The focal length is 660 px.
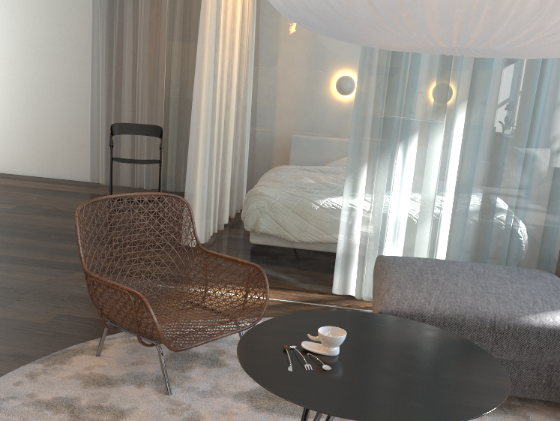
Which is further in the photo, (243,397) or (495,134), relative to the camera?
(495,134)

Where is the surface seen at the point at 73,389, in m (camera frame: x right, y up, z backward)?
(-0.85, -0.73, -2.68)

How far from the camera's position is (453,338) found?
2.29 m

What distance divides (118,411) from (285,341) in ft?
2.71

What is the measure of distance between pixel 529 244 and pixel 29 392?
106 inches

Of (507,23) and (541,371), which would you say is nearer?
(507,23)

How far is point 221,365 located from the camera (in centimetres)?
300

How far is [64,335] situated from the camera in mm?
3221

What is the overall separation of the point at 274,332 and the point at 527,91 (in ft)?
7.15

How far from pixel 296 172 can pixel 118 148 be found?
3.70 meters

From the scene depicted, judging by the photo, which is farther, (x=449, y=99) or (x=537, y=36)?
(x=449, y=99)

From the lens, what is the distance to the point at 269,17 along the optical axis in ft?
12.2

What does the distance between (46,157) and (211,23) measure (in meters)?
4.44

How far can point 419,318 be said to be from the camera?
272cm

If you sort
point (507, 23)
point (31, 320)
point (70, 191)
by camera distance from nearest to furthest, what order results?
1. point (507, 23)
2. point (31, 320)
3. point (70, 191)

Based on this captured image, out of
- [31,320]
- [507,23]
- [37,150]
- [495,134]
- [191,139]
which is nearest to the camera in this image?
[507,23]

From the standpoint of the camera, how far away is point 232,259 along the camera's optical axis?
10.5 feet

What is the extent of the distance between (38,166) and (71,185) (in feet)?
2.15

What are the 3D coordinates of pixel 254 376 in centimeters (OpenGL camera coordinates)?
(-7, -47, -187)

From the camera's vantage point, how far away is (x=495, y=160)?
367 cm

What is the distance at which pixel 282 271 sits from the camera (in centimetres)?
396

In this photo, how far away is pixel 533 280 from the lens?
3233mm

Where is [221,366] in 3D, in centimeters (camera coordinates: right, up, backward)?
(-27, -71, -299)
